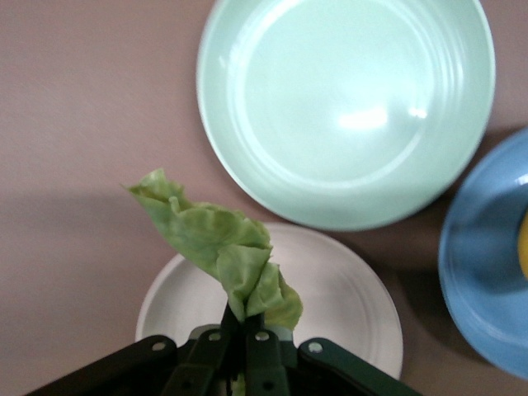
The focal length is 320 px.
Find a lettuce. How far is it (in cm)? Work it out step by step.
Pixel: (226, 243)
Edge pixels: (158, 170), (296, 323)
Size in pixels = sqrt((296 - 158)**2 + (323 - 170)**2) = 206 px
Physical size ~ 9.4 cm
Distance = focal length * physical size / size in pixels = 320 * 9.4 / 206 = 14.6 cm
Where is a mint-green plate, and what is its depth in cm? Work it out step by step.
Pixel: (345, 107)
Edge pixels: (201, 115), (488, 115)
Size in pixels = 488 - 201 = 287 px
Physical size ~ 19.2 cm
Distance = focal length * physical size / size in pixels = 320 * 19.2 / 287 = 21.4 cm
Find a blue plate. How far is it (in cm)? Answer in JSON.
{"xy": [484, 285], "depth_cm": 23.8}
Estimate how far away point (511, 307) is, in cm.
24.2
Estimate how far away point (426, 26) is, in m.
0.22
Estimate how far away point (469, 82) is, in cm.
21.5
